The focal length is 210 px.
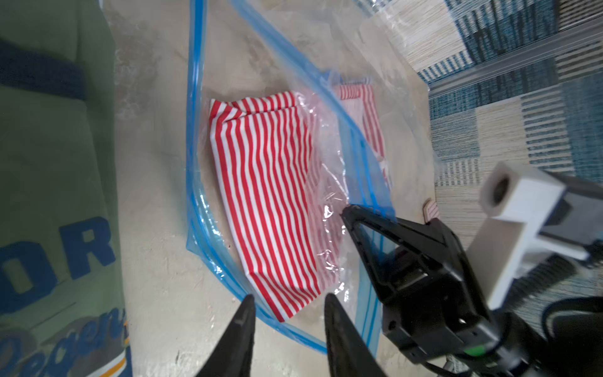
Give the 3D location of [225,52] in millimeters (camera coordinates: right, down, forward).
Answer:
(-65, -120, 207)

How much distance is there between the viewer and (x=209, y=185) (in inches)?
7.33

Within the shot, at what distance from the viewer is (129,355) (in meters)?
0.13

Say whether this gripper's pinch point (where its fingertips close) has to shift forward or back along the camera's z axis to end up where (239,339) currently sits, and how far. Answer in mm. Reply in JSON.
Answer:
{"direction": "back", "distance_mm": 29}

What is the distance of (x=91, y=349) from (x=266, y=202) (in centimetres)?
14.4

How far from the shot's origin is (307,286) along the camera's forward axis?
22.5cm

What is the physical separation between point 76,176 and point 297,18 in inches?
11.50

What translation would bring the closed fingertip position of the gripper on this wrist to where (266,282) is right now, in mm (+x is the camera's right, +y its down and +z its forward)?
(-24, 37, 103)

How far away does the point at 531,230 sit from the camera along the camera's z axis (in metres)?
0.13

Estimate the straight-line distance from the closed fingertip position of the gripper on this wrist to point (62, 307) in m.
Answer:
0.11

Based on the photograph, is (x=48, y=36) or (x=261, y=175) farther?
(x=261, y=175)

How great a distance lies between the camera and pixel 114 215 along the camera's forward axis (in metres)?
0.13

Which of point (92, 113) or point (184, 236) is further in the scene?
point (184, 236)

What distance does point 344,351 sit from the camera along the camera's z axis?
73 mm

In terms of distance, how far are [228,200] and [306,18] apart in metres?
0.26

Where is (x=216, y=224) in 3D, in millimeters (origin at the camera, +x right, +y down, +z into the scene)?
(-66, 34, 186)

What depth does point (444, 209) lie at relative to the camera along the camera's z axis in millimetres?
625

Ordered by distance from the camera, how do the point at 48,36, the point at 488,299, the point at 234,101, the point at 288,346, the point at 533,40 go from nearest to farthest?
1. the point at 48,36
2. the point at 488,299
3. the point at 234,101
4. the point at 288,346
5. the point at 533,40

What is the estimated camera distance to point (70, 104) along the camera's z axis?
110 mm

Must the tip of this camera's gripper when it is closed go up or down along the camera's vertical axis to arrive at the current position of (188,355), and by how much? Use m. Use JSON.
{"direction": "down", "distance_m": 0.076}

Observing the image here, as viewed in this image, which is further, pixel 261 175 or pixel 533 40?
pixel 533 40

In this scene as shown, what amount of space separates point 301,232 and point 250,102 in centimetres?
13.6

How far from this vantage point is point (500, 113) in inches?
21.63

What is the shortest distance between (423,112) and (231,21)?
1.873ft

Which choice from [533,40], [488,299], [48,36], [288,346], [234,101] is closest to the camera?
[48,36]

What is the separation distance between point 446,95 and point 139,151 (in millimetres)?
797

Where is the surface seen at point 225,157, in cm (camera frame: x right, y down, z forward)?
(-6.0, -2.2, 18.9)
